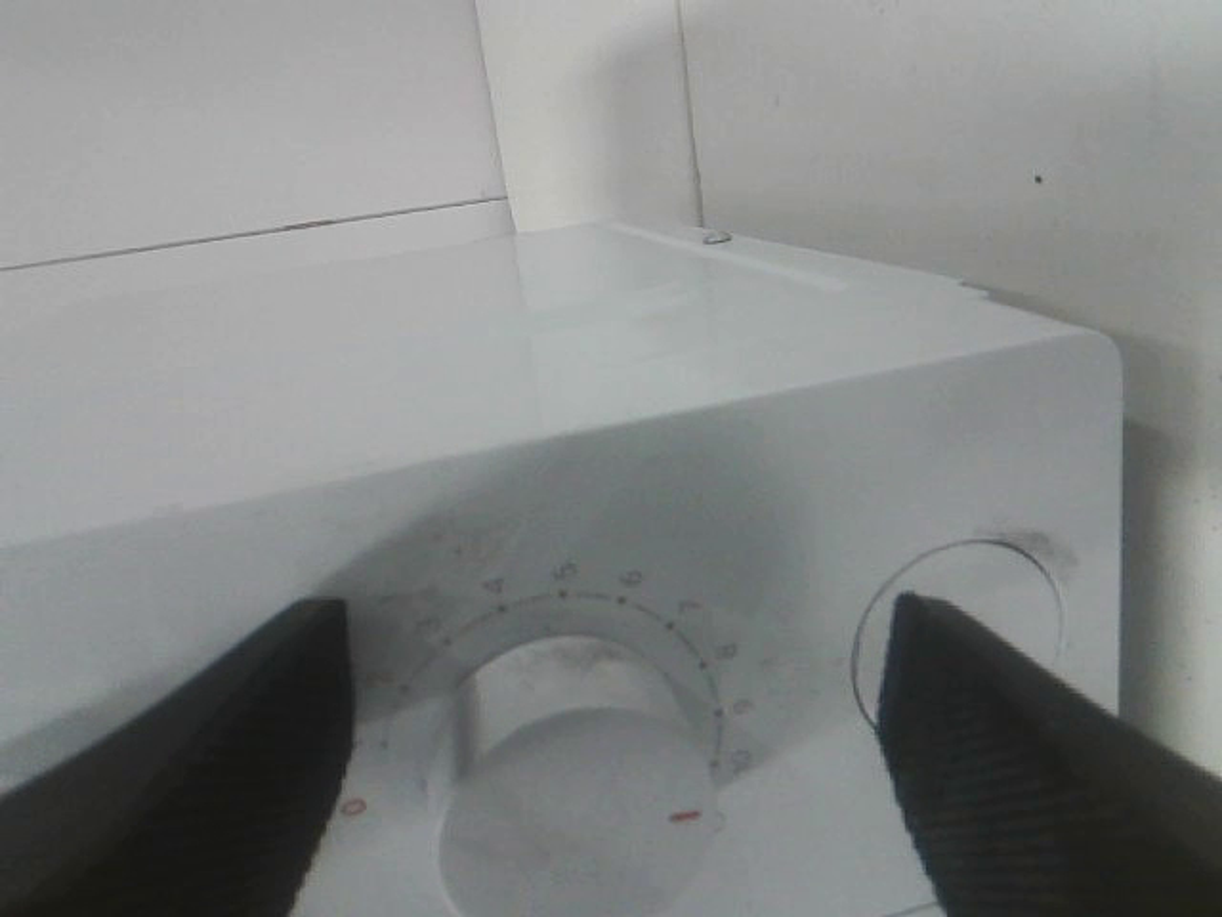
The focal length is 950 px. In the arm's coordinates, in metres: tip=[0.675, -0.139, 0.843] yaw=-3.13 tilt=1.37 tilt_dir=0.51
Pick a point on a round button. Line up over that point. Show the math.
Round button: at (1003, 589)
Where the gripper would land: (613, 671)
Gap right in the picture ≈ -0.006 m, ignoring height (the point only appears right of the landing spot because of the viewpoint)
Gap up in the picture ≈ -0.012 m, ignoring height (the point only appears above the landing spot because of the viewpoint)
Picture right, in the arm's axes = (cos(yaw), sin(yaw)) = (cos(-3.13), sin(-3.13)) = (-1.000, -0.012)
Picture up, in the arm's axes = (-sin(yaw), cos(yaw)) = (0.012, -1.000)
Move = gap right · picture right + gap up · picture up = -0.006 · (-1.000, -0.012) + (-0.012) · (0.012, -1.000) = (0.006, 0.012) m
Target = tip + move = (0.675, -0.139) + (0.006, 0.012) = (0.681, -0.127) m
Length of the move = √(0.006² + 0.012²) = 0.013 m
Lined up before moving (within 0.02 m)? 0.013 < 0.02, so yes
